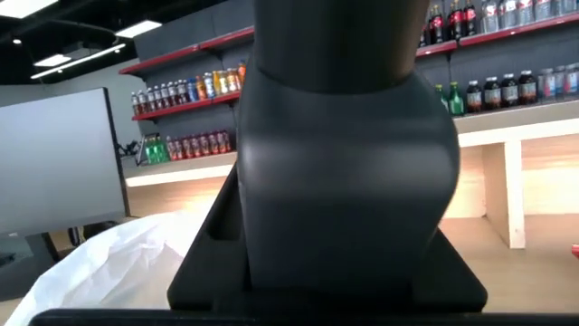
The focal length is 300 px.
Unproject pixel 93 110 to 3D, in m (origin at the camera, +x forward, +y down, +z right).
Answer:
(0.603, -0.106, -0.405)

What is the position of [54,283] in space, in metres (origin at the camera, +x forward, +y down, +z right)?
(0.330, 0.138, -0.266)

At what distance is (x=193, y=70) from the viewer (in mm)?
2332

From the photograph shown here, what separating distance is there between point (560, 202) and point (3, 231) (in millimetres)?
1109

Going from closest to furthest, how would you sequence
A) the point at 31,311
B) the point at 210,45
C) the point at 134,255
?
the point at 31,311 < the point at 134,255 < the point at 210,45

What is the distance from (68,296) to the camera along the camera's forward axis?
0.340 metres

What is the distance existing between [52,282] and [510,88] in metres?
2.269

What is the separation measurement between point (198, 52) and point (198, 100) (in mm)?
350

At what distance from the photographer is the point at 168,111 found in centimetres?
232.0

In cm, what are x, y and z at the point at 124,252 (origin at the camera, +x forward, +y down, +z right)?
(38.2, 11.8, -21.7)

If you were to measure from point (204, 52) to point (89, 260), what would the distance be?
213.3cm

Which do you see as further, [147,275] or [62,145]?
[62,145]

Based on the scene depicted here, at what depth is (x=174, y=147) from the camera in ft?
7.271

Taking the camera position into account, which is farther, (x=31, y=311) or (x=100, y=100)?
(x=100, y=100)

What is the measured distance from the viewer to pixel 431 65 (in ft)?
5.985

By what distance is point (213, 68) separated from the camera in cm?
228.5

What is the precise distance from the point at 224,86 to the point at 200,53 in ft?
1.058

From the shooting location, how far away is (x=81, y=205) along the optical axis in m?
0.622

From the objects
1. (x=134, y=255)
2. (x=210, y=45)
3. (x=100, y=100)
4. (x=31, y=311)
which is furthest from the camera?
(x=210, y=45)

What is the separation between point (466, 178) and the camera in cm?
52.1

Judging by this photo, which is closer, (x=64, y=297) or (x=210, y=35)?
(x=64, y=297)

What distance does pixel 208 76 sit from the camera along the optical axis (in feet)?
7.335

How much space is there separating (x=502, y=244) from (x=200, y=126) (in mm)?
2286
